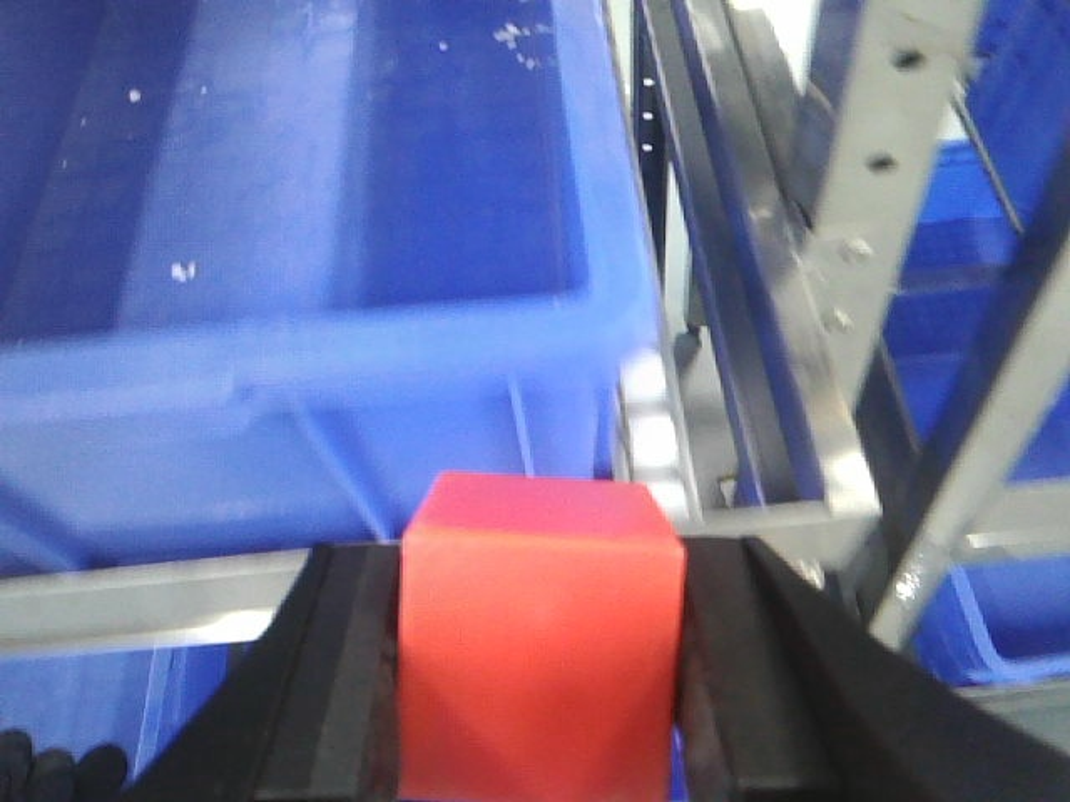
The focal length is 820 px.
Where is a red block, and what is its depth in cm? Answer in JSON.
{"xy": [544, 583], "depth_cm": 9.5}
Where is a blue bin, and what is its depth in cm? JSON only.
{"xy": [325, 251], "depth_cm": 47.1}
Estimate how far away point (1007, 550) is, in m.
0.636
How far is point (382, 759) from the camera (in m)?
0.085
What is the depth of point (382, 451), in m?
0.301
